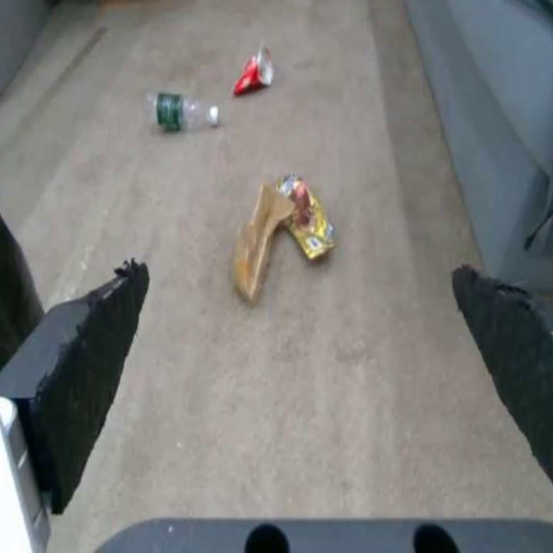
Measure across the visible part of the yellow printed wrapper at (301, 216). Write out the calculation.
Physical size ~ 7.5 cm
Edges: (286, 227), (320, 204)
Size in the image = sqrt((320 - 286)**2 + (227 - 204)**2) = 41 px
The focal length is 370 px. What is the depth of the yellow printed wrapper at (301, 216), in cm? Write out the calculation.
Depth = focal length * physical size / size in the image = 370 * 7.5 / 41 = 67.7 cm
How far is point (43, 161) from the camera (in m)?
0.899
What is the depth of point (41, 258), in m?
0.708
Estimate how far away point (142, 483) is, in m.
0.467
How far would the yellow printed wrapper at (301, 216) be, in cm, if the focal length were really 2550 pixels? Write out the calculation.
Depth = focal length * physical size / size in the image = 2550 * 7.5 / 41 = 466.5 cm
